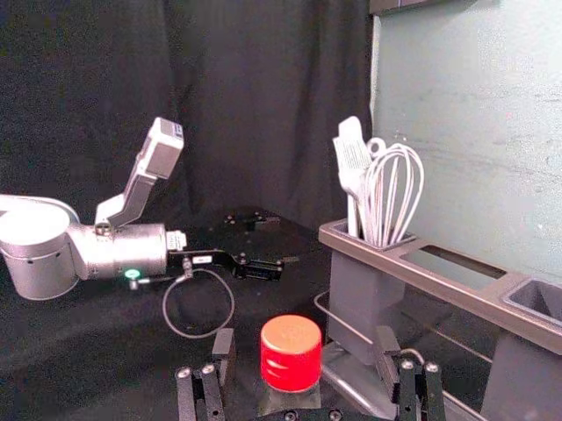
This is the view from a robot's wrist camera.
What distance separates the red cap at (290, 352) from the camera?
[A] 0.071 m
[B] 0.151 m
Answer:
B
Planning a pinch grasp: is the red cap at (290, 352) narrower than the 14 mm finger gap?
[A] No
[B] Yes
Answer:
A
